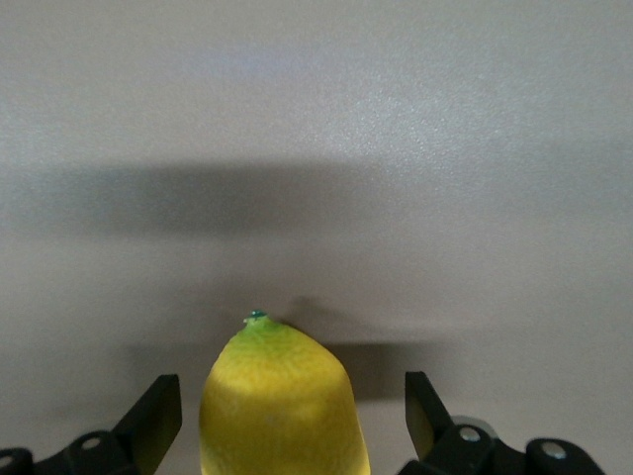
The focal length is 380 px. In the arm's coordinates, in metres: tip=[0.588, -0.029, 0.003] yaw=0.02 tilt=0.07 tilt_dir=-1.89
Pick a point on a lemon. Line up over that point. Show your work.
Lemon: pixel (278, 408)
Going straight down, the gripper lands at: (293, 378)
Offset right in the image ≈ -0.002 m
Offset up in the image ≈ 0.012 m, ignoring height (the point only appears below the landing spot because of the viewpoint)
Image right, in the arm's axes = (cos(yaw), sin(yaw)) = (cos(0.02), sin(0.02)) = (1.000, 0.020)
Image up, in the arm's axes = (-sin(yaw), cos(yaw)) = (-0.020, 1.000)
Move = offset right × image right + offset up × image up = -0.002 × (1.000, 0.020) + 0.012 × (-0.020, 1.000) = (-0.002, 0.012) m
Goal = tip + move = (0.588, -0.029) + (-0.002, 0.012) = (0.586, -0.017) m
Length of the move = √((-0.002)² + 0.012²) = 0.012 m
Lined up before moving (within 0.02 m)? 0.012 < 0.02, so yes
